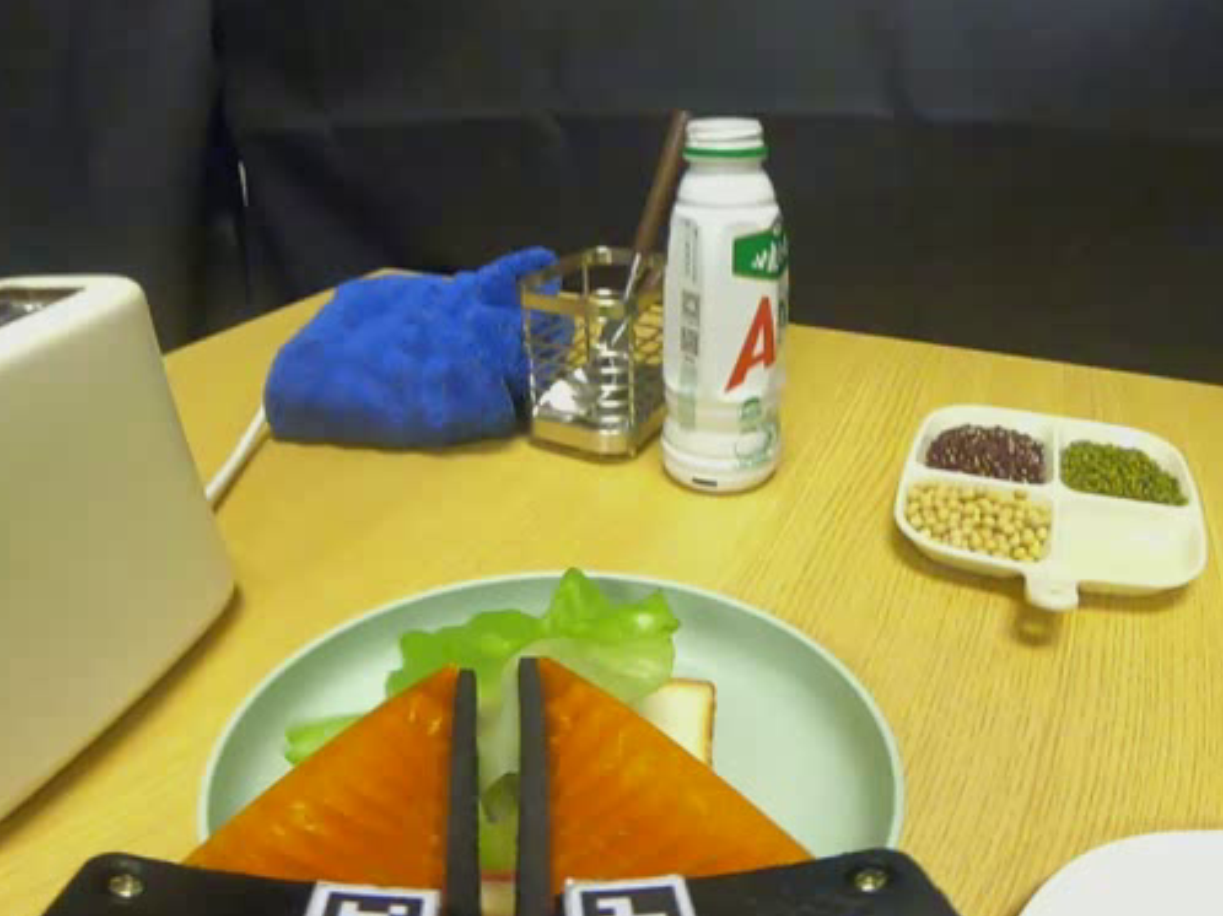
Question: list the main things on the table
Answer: toaster, blue cloth, wire basket, bottle, bean tray, plates, lettuce, bread

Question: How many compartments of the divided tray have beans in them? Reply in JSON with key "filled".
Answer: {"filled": 3}

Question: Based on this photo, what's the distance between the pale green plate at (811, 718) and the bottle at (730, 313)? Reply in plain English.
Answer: Looks like 8.3 in.

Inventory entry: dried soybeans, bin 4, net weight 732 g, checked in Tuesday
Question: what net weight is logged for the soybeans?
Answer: The logged net weight is 732 g.

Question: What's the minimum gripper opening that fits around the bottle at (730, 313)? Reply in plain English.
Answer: 2.3 in

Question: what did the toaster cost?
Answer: can't tell from a photo

